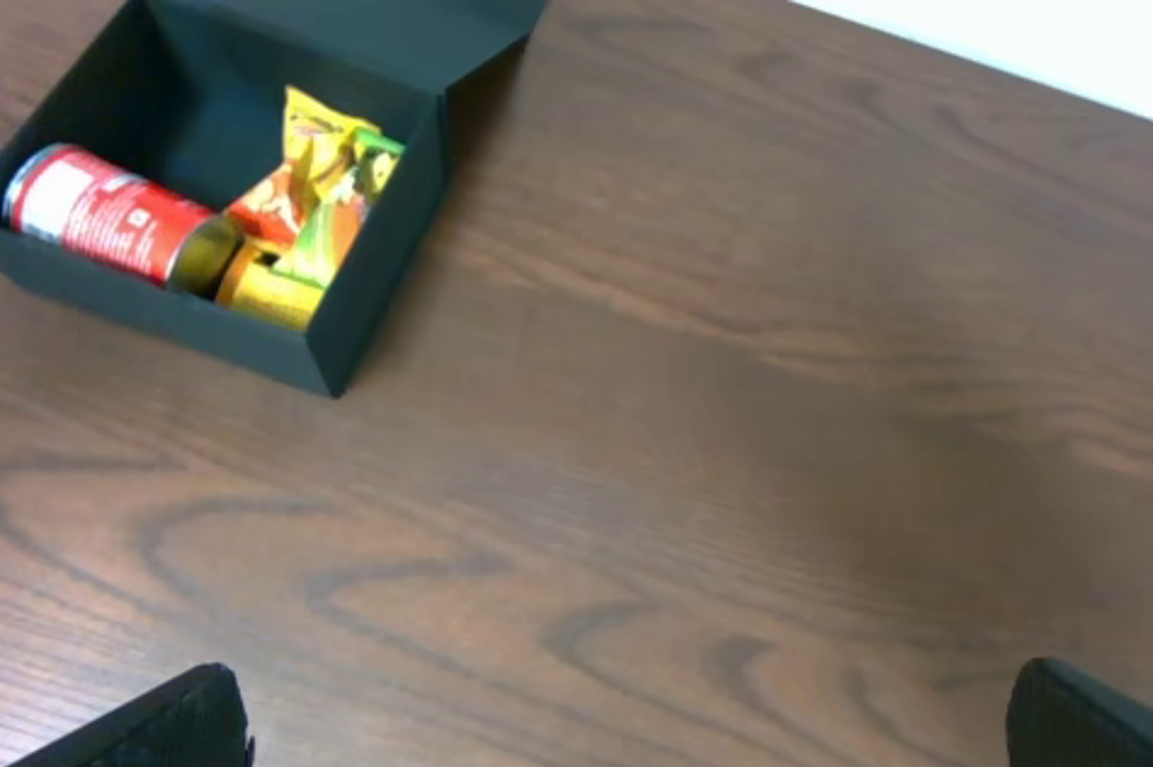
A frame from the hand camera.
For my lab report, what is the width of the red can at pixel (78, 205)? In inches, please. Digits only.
2.0
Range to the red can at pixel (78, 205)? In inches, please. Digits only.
16.5
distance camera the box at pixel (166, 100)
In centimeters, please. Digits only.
51.6
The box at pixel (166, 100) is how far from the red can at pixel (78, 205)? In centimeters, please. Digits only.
13.9
